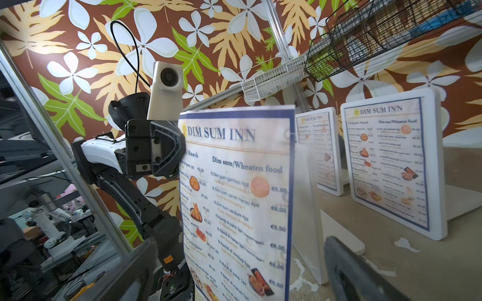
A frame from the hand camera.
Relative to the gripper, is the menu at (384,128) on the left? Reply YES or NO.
NO.
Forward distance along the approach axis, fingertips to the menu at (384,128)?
0.226 meters.
